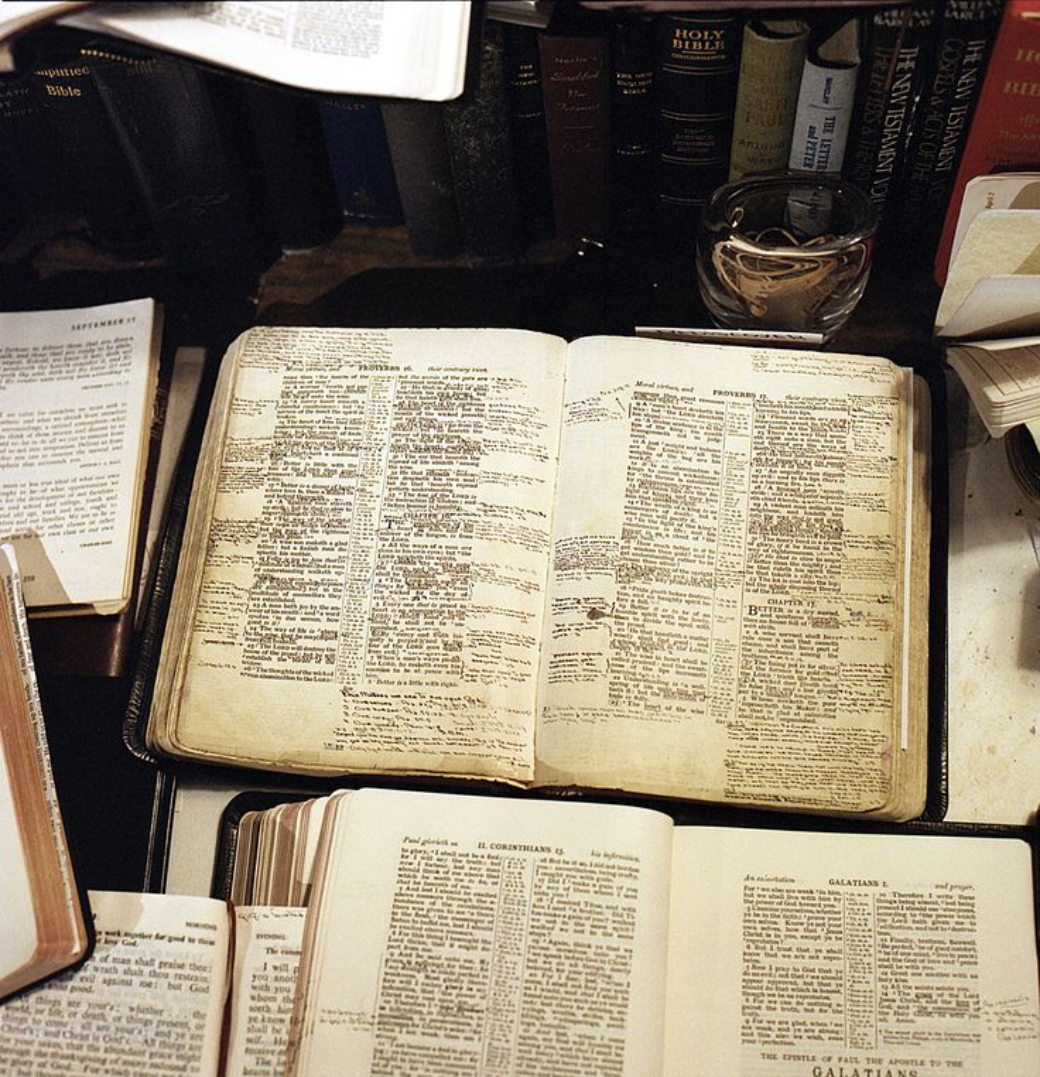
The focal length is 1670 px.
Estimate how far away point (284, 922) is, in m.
0.710
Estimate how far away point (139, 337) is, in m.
0.814
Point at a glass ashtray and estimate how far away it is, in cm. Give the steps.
Pixel: (784, 252)
Edges: (697, 276), (876, 228)
Size in pixels = √((876 − 697)² + (276 − 228)²) = 185 px
Physical size ≈ 8.6 cm
Distance = focal length × physical size / size in pixels = 1670 × 8.6 / 185 = 77.6 cm
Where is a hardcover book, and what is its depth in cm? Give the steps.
Pixel: (558, 566)
Edges: (185, 549), (926, 588)
Size in pixels = √((926 − 185)² + (588 − 549)²) = 742 px
Physical size ≈ 33.6 cm
Distance = focal length × physical size / size in pixels = 1670 × 33.6 / 742 = 75.6 cm
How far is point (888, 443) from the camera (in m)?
0.763
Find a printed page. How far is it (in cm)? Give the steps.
Pixel: (728, 575)
Edges: (724, 796), (728, 351)
Size in pixels = √((728 − 724)² + (796 − 351)²) = 445 px
Physical size ≈ 20.0 cm
Distance = focal length × physical size / size in pixels = 1670 × 20.0 / 445 = 75.1 cm
